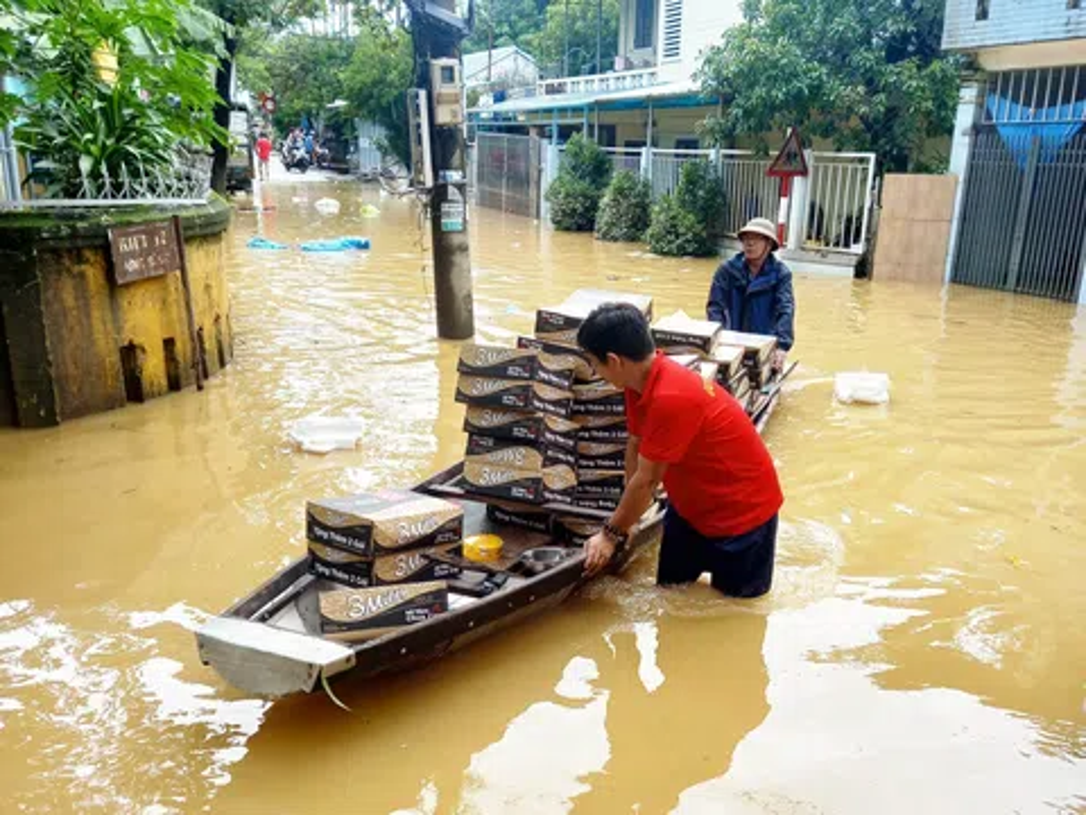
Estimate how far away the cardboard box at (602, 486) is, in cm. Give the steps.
Edges: (577, 483), (623, 485)
Physical span ≈ 23.3 cm
Apparent span = √((623 - 577)² + (485 - 483)²) = 46 px
Focal length ≈ 910 px
Depth = focal length · physical span / apparent span = 910 · 23.3 / 46 = 460.9 cm
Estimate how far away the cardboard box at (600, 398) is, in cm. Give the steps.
Edges: (572, 398), (623, 398)
Physical span ≈ 26.3 cm
Apparent span = 623 - 572 = 51 px
Depth = focal length · physical span / apparent span = 910 · 26.3 / 51 = 469.3 cm
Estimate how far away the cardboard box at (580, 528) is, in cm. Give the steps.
Edges: (554, 519), (600, 529)
Physical span ≈ 23.2 cm
Apparent span = √((600 - 554)² + (529 - 519)²) = 47 px
Depth = focal length · physical span / apparent span = 910 · 23.2 / 47 = 449.2 cm
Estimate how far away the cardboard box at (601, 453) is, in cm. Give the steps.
Edges: (576, 454), (624, 456)
Physical span ≈ 24.2 cm
Apparent span = √((624 - 576)² + (456 - 454)²) = 48 px
Depth = focal length · physical span / apparent span = 910 · 24.2 / 48 = 458.8 cm
